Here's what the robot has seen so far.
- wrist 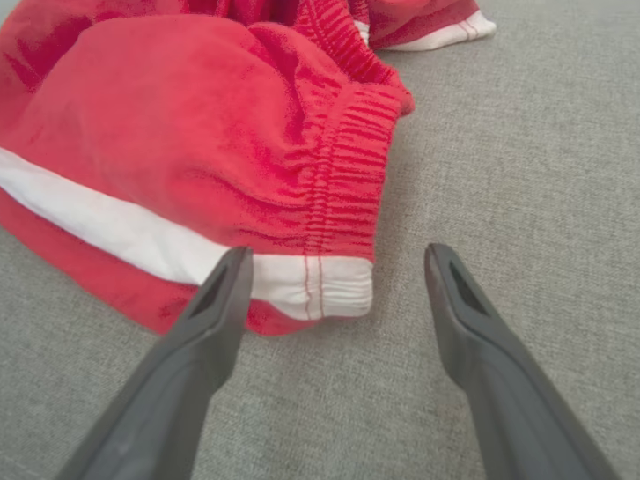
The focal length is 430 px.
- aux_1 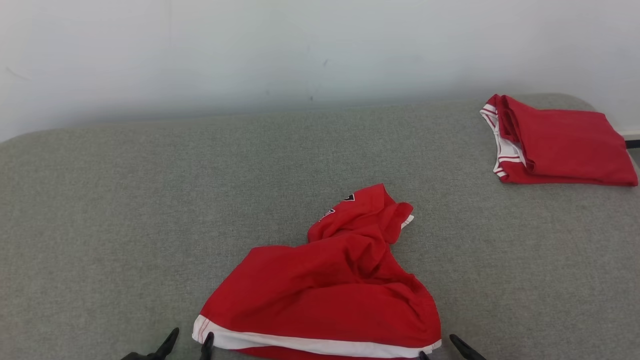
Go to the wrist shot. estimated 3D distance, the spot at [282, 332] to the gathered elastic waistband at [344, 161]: 5.7cm
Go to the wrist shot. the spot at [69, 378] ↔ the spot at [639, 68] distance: 27.9cm
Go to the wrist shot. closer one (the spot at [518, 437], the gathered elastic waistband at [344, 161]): the spot at [518, 437]
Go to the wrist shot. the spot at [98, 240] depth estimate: 15.6cm
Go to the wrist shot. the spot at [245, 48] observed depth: 13.9cm
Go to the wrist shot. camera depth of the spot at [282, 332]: 13.4cm
